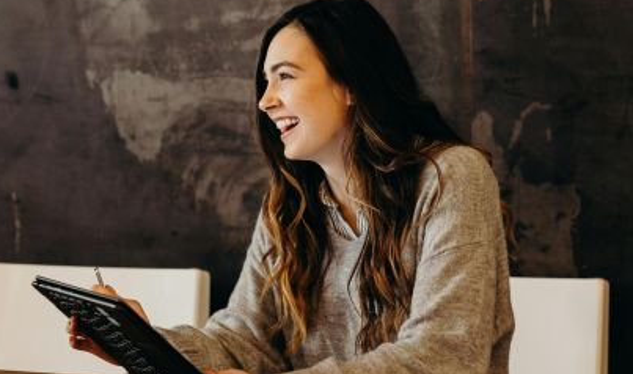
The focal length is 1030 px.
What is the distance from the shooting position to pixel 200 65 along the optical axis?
9.45 feet

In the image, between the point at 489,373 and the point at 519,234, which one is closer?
the point at 489,373

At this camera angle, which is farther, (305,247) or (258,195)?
(258,195)

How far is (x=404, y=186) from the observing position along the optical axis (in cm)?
174

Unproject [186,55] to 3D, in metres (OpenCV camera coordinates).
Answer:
(-0.36, -0.37, 2.89)

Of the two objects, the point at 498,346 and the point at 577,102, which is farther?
the point at 577,102

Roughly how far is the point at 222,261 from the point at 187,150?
327mm

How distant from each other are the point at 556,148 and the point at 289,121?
0.94m

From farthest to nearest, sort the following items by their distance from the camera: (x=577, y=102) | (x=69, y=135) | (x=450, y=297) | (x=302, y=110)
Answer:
(x=69, y=135)
(x=577, y=102)
(x=302, y=110)
(x=450, y=297)

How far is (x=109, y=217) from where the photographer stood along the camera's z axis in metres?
2.99

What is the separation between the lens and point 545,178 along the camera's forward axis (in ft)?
8.34

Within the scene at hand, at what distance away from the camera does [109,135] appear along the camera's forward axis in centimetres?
299

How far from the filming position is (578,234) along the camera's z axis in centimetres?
253

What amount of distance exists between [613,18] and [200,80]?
113 centimetres

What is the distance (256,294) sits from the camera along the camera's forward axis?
1858mm

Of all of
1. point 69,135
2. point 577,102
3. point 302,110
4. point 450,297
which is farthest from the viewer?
point 69,135

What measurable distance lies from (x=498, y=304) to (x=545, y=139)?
3.07ft

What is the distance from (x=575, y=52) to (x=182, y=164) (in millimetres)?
1124

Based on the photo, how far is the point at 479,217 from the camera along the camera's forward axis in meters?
1.63

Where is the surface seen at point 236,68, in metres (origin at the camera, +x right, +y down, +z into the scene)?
(-0.22, -0.33, 2.85)

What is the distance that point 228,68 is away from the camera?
2855 mm

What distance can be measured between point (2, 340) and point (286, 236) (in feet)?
3.39

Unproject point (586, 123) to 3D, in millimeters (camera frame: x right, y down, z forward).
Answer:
(662, -156, 2499)
